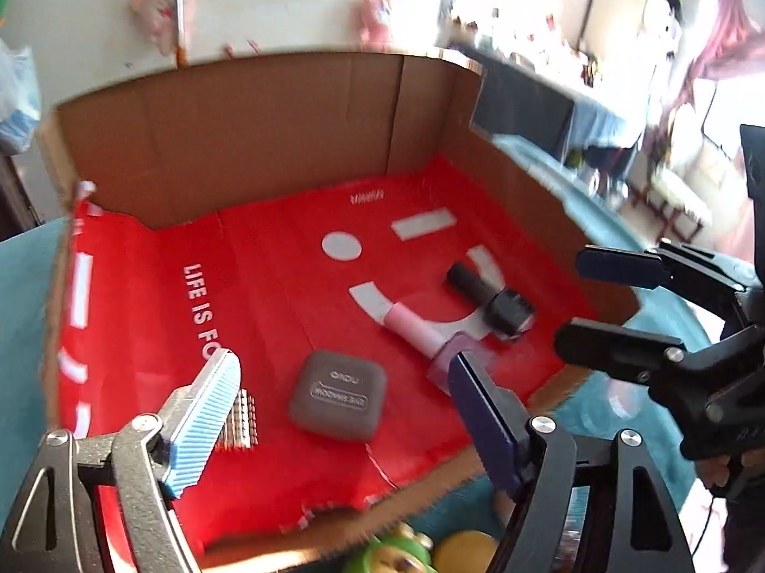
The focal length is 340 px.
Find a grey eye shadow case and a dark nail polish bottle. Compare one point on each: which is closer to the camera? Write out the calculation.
Grey eye shadow case: pixel (338, 402), depth ≈ 16.5 cm
Dark nail polish bottle: pixel (494, 298), depth ≈ 22.4 cm
Compare the depths: 16.5 < 22.4
Closer: grey eye shadow case
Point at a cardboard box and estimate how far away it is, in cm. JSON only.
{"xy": [264, 149], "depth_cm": 26.1}
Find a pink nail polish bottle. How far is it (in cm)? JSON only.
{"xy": [416, 333], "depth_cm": 20.5}
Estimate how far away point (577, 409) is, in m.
0.187
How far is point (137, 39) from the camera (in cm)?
71.1
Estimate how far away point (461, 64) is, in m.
0.259
